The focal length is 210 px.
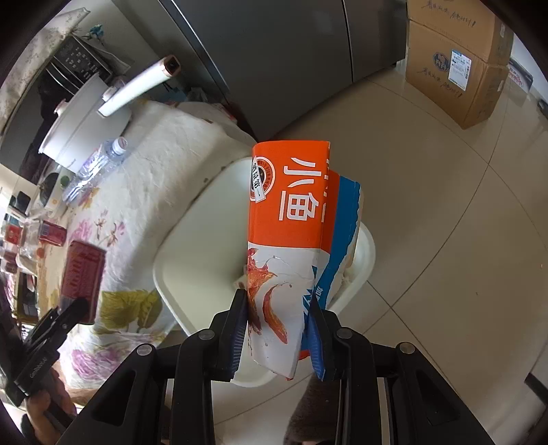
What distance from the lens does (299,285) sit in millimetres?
100

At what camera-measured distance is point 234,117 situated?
460 mm

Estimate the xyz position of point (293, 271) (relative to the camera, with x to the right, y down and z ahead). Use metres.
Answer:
(0.008, 0.015, 0.100)

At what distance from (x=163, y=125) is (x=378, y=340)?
0.596 m

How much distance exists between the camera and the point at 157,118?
31.1 centimetres

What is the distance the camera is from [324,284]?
0.118m

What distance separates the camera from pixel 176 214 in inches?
9.62

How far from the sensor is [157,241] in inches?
9.58

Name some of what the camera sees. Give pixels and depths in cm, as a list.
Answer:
- pale tiled floor (445, 240): 39.0 cm
- flattened orange carton (288, 219): 9.9 cm
- white bin (192, 246): 30.0 cm

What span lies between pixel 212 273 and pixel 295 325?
12.09 inches

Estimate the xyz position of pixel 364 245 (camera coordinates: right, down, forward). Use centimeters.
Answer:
(8.8, 0.4, 19.7)

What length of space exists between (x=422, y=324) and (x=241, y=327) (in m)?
0.459

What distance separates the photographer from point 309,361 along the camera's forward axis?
41.0cm

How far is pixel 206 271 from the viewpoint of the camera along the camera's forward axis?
361 millimetres

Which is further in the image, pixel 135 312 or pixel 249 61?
pixel 249 61

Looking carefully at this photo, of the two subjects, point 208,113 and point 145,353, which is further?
point 208,113

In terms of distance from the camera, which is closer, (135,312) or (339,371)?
(339,371)

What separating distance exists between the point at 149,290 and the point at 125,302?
46 millimetres
